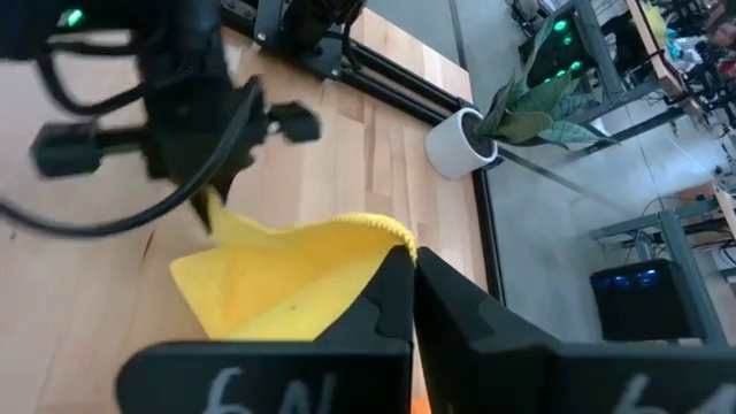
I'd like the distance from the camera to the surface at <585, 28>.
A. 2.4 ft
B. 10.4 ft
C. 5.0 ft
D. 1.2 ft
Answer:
B
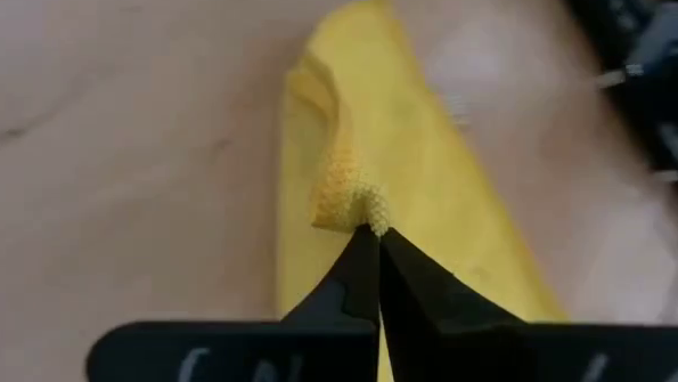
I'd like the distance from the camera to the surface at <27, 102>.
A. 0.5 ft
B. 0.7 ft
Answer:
A
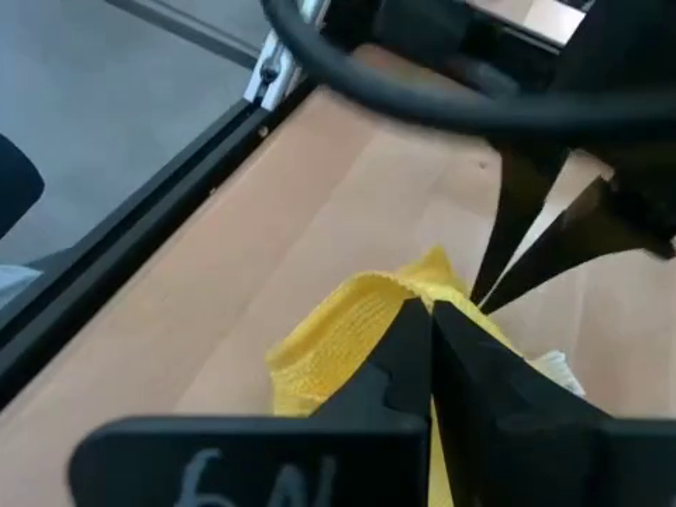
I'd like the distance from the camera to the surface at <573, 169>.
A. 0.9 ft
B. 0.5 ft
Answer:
A
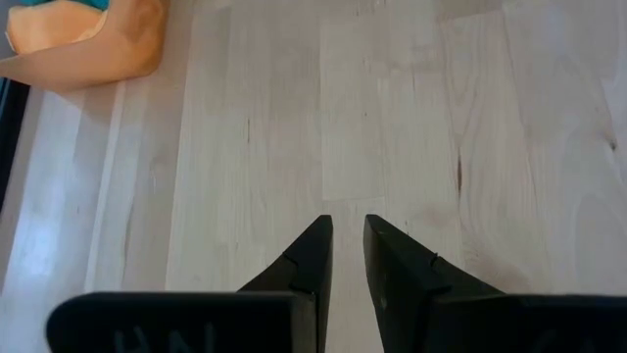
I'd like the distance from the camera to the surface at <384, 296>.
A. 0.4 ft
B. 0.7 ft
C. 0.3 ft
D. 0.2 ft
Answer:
C
